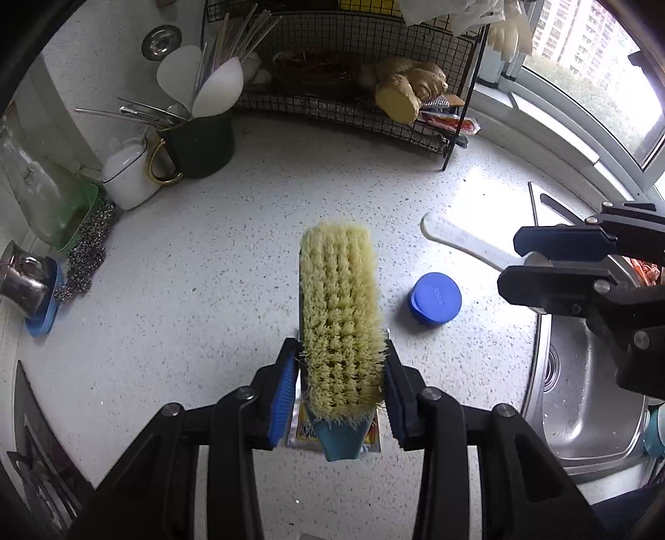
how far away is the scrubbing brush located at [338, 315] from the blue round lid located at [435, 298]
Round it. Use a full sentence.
Taking depth into account, the blue round lid located at [435, 298] and the scrubbing brush located at [338, 315] are 13 cm apart.
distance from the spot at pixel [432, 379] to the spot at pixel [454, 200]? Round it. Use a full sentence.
Going straight from the spot at pixel [432, 379] to the spot at pixel [454, 200] covers 20 cm.
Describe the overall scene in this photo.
A black gripper holds an object with pale yellow bristles above a speckled white kitchen counter. Utensils in a dark mug and a black wire rack stand at the back, with a metal sink on the right. A window at the upper right shows tall buildings outside.
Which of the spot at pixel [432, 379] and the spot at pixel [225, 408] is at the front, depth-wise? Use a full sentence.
The spot at pixel [432, 379] and the spot at pixel [225, 408] differ in depth, and the closer of them is the spot at pixel [225, 408].
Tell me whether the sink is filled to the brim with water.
No, the sink is not full of water.
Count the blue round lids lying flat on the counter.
There is one blue round lid on the counter.
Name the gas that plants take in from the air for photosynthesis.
Carbon dioxide
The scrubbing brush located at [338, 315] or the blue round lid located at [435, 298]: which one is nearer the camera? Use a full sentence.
Between the scrubbing brush located at [338, 315] and the blue round lid located at [435, 298], the one that comes first in depth is the scrubbing brush.
